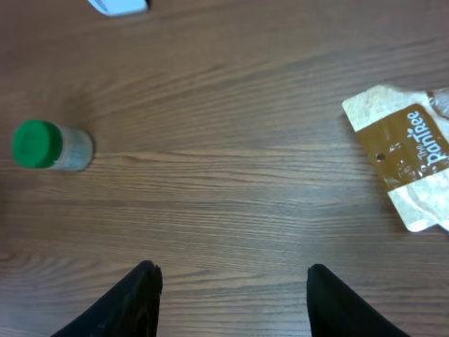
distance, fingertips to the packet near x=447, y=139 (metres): 0.265
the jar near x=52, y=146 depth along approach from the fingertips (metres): 0.302
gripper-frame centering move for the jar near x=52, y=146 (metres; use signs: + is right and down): [-0.252, 0.070]
